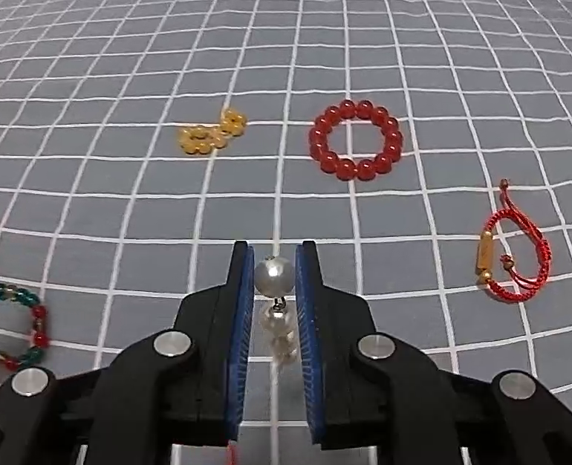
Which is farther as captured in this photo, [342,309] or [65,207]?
[65,207]

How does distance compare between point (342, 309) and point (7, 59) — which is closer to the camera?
point (342, 309)

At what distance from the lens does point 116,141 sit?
0.341m

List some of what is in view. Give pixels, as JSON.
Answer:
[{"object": "red cord bracelet", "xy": [516, 263]}, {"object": "red bead bracelet", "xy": [356, 140]}, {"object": "white pearl bracelet", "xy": [276, 307]}, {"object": "multicoloured bead bracelet", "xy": [7, 327]}, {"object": "amber bead bracelet", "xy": [212, 133]}]

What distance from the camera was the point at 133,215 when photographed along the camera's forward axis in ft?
0.979

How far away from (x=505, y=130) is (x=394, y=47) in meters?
0.145

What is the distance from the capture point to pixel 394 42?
1.356ft

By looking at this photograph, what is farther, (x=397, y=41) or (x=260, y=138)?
(x=397, y=41)

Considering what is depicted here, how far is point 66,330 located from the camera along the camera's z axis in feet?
0.832

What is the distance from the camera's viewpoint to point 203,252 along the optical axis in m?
0.282

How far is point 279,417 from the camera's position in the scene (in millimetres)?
227

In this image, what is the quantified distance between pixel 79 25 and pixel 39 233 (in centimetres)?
30.0

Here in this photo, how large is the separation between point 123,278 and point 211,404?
22.0cm

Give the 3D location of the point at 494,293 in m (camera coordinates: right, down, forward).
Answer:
(0.126, 0.042, 0.259)

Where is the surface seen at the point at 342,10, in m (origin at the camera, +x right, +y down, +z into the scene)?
(0.064, -0.243, 0.459)

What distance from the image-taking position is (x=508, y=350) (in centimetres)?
24.0

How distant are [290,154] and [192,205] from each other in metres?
0.081

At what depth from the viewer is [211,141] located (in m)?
0.337
